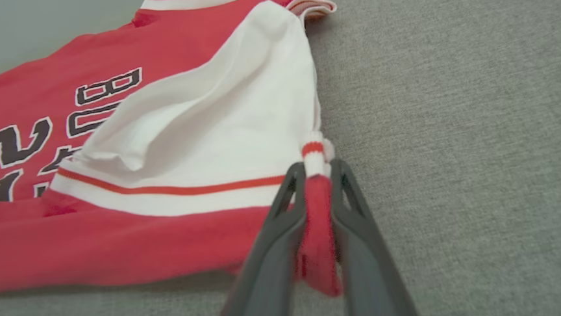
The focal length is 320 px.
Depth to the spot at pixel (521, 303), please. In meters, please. 0.097m
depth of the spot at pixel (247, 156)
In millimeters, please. 138mm
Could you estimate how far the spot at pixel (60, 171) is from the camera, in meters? 0.172m
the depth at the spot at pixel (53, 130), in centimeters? 23.8cm
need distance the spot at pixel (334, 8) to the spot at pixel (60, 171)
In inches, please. 7.3in
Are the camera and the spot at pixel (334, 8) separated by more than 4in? yep
